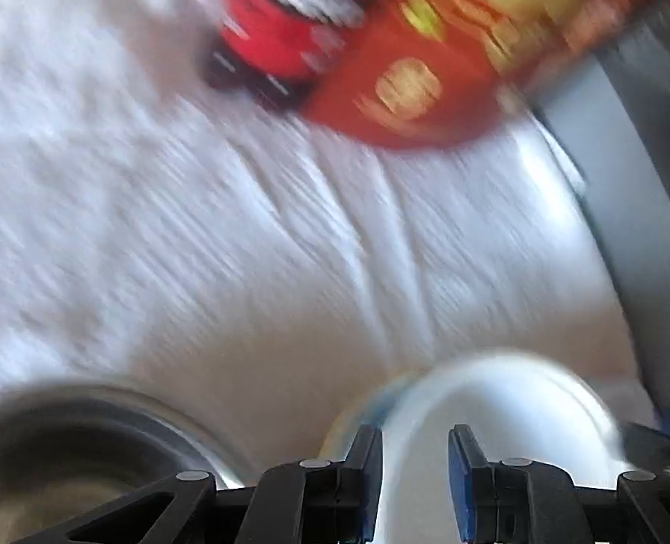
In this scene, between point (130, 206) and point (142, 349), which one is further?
point (130, 206)

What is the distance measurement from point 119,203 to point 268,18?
144mm

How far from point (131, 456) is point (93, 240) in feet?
0.434

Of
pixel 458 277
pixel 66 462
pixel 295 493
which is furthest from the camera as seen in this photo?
pixel 458 277

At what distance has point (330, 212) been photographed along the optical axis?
15.59 inches

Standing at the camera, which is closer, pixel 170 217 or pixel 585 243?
pixel 170 217

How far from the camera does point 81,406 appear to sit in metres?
0.221

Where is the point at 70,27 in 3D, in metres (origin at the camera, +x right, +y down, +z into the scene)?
(-0.181, -0.163, 0.320)

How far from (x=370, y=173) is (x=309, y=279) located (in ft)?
0.361

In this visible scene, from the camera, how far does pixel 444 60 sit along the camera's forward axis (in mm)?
353

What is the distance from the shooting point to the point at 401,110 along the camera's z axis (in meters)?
0.400

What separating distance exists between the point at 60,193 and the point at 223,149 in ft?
0.384

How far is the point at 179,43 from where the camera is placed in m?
0.385

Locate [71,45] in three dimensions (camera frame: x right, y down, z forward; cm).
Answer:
(-17.9, -15.0, 32.3)

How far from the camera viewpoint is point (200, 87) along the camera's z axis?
0.393 metres

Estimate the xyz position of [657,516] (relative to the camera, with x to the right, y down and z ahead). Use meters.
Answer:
(0.049, 0.038, 0.070)

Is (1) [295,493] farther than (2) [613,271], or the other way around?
(2) [613,271]

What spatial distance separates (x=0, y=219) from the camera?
0.289m

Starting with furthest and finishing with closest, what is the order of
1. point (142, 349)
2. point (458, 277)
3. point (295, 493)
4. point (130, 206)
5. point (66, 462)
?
point (458, 277)
point (130, 206)
point (142, 349)
point (66, 462)
point (295, 493)

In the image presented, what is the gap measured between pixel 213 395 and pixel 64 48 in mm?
244

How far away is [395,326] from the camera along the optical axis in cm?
37.9

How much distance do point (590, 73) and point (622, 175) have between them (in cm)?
10.9

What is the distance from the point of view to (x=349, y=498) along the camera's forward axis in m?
0.100
